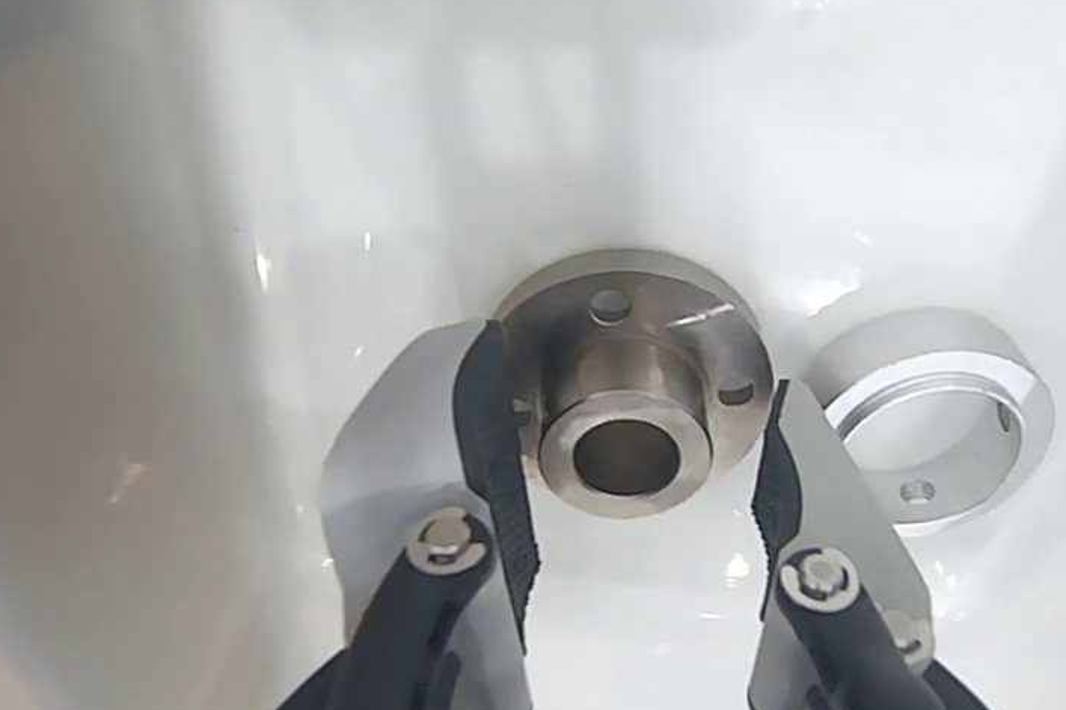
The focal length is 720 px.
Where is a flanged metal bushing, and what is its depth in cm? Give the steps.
Location: (641, 373)
Edges: (615, 251), (666, 506)
Apparent span = √((666 − 615)² + (506 − 251)²) = 260 px
Physical span ≈ 4.5 cm
Distance = focal length × physical span ÷ apparent span = 720 × 4.5 ÷ 260 = 12.5 cm
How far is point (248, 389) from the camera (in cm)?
13.6
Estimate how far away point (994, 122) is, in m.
0.113
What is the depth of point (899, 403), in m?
0.140
